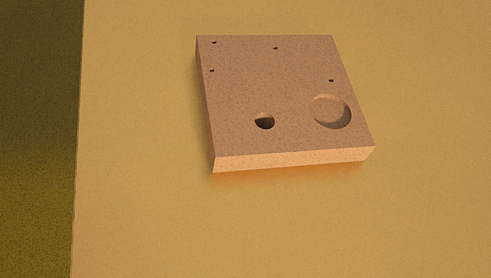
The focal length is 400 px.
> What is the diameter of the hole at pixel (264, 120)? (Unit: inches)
0.9
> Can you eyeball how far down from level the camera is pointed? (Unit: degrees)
56
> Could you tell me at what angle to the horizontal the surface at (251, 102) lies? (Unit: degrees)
0
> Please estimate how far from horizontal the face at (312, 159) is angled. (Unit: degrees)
90
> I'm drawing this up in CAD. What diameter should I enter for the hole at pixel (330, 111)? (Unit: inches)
1.9
